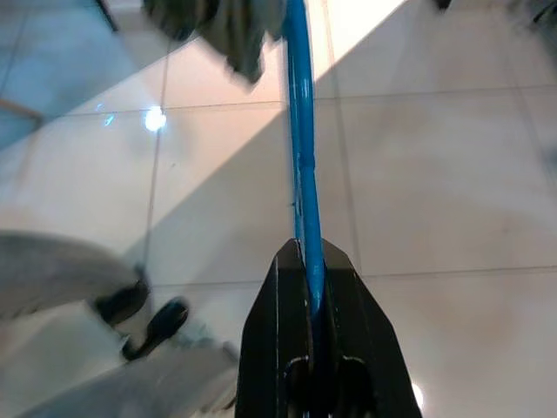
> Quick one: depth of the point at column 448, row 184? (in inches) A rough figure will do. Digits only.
36
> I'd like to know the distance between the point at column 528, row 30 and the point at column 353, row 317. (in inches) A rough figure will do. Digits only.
52
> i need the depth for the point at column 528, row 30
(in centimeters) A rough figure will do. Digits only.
105
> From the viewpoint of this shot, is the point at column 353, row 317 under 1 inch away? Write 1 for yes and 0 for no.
0
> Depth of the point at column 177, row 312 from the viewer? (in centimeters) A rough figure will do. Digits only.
83
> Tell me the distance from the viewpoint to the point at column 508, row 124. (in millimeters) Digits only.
951
